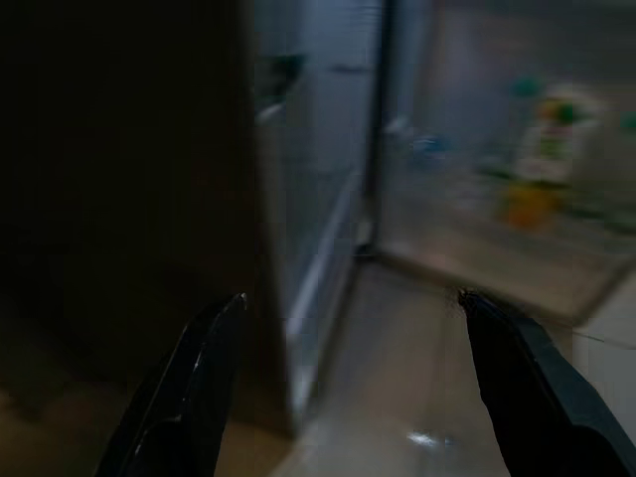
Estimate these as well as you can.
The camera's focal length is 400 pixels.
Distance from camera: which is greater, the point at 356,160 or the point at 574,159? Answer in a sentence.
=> Ranking the point at 356,160 and the point at 574,159 by depth, the farther comes out as the point at 356,160.
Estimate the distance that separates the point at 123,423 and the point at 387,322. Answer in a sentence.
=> The point at 123,423 and the point at 387,322 sit about 90.5 centimeters from each other.
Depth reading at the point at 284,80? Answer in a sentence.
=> The estimated depth of the point at 284,80 from the camera is 62.9 centimeters.
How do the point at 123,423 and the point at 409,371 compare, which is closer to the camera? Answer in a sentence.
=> Of the point at 409,371 and the point at 123,423, the one nearer the lens is the point at 123,423.
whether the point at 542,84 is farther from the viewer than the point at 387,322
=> No
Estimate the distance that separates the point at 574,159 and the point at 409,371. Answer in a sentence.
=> Between the point at 574,159 and the point at 409,371, the distance is 52.3 centimeters.
